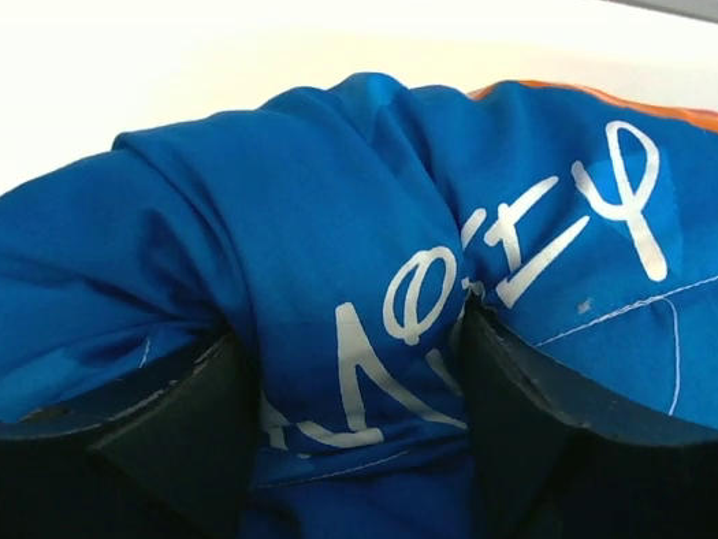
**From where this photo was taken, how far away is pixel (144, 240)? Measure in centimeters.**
~11.6 centimeters

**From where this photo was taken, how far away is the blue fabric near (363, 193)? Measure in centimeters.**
~12.6 centimeters

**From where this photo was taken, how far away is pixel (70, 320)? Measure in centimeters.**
~11.4 centimeters

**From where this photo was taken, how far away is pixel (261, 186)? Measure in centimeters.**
~12.1 centimeters

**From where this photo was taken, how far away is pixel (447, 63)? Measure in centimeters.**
~35.6 centimeters

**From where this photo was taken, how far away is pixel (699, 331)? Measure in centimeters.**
~13.8 centimeters

